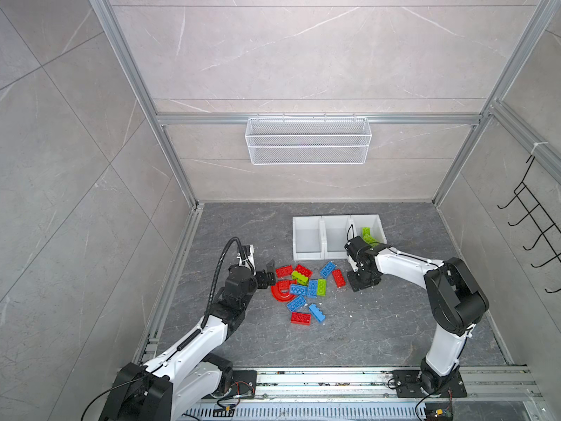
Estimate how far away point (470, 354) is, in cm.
80.9
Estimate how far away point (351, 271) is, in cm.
87.7
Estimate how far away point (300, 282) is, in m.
0.954
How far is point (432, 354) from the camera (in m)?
0.639
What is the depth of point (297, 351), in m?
0.814
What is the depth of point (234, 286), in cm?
62.5
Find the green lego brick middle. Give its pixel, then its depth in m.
(322, 283), 0.959 m
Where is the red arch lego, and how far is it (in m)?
(281, 291), 0.929 m
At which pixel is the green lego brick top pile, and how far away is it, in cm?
(301, 279), 94.6 cm
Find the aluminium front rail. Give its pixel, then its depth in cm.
(485, 385), 76.6 cm
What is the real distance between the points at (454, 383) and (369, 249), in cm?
46.9
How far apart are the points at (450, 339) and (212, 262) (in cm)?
83.5
